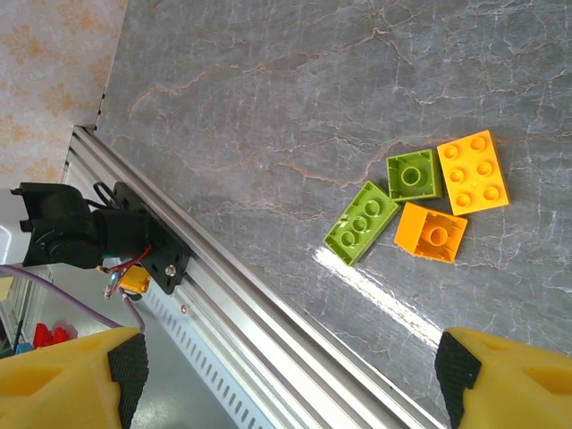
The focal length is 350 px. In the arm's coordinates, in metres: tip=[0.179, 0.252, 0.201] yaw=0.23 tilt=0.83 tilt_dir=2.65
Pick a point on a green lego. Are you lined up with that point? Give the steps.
Green lego: pixel (372, 210)
Going straight down, the gripper lands at: (462, 274)
Offset right in the picture ≈ -0.061 m
Offset up in the picture ≈ 0.046 m
Picture right, in the arm's axes = (cos(yaw), sin(yaw)) = (cos(0.23), sin(0.23)) = (0.974, 0.228)
Picture up, in the arm's axes = (-sin(yaw), cos(yaw)) = (-0.228, 0.974)
Move = offset right × picture right + offset up × picture up = -0.061 × (0.974, 0.228) + 0.046 × (-0.228, 0.974) = (-0.070, 0.031) m
Target = tip + move = (0.179, 0.252) + (-0.070, 0.031) = (0.109, 0.283) m
Distance to move = √((-0.070)² + 0.031²) = 0.077 m
Lined up (within 0.02 m)? 0.077 ≥ 0.02, so no
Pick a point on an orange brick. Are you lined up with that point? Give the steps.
Orange brick: pixel (430, 234)
Going straight down, the gripper lands at: (462, 274)
Offset right in the picture ≈ -0.014 m
Offset up in the picture ≈ 0.028 m
Picture right, in the arm's axes = (cos(yaw), sin(yaw)) = (cos(0.23), sin(0.23)) = (0.974, 0.228)
Picture up, in the arm's axes = (-sin(yaw), cos(yaw)) = (-0.228, 0.974)
Move = offset right × picture right + offset up × picture up = -0.014 × (0.974, 0.228) + 0.028 × (-0.228, 0.974) = (-0.020, 0.024) m
Target = tip + move = (0.179, 0.252) + (-0.020, 0.024) = (0.159, 0.276) m
Distance to move = √((-0.020)² + 0.024²) = 0.031 m
Lined up (within 0.02 m)? 0.031 ≥ 0.02, so no
